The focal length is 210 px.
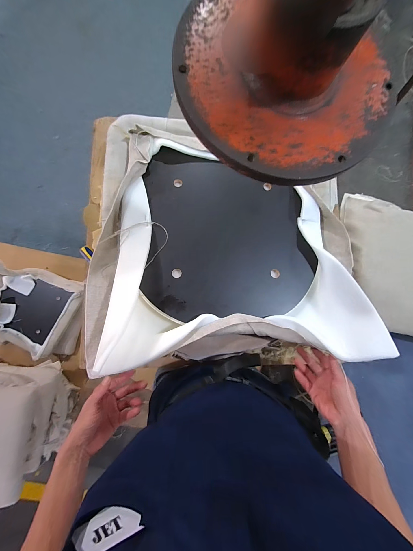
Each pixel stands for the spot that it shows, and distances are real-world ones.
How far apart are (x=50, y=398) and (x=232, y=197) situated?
134.8cm

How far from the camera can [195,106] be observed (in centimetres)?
12.7

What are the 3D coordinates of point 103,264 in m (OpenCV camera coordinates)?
(-0.230, -0.025, 0.472)

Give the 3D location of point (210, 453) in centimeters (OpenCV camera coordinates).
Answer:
(0.5, 18.4, 21.8)

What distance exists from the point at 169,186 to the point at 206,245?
165 mm

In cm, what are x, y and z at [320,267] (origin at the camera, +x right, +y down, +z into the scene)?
(26.2, -1.9, 48.6)

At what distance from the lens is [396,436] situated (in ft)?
2.895

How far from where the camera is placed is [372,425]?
89.2cm

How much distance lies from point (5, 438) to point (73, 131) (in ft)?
6.560

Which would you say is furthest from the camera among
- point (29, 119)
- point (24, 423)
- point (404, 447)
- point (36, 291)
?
point (29, 119)

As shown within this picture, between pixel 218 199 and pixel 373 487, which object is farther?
pixel 218 199

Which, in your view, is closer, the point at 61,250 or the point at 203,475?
the point at 203,475

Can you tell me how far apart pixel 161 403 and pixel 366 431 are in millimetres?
368

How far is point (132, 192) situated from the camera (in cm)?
47.8

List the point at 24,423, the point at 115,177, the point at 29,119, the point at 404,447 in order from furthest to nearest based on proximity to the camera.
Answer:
the point at 29,119
the point at 24,423
the point at 404,447
the point at 115,177

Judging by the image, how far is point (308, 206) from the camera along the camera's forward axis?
0.511 meters

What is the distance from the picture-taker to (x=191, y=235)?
491mm

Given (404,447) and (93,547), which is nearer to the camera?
(93,547)

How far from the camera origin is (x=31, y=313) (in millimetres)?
1287

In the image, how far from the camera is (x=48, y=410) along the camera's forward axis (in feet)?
3.596

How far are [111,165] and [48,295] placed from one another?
1.151 metres

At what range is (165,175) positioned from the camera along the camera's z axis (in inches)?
19.88

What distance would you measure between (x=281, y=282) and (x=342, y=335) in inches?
6.37
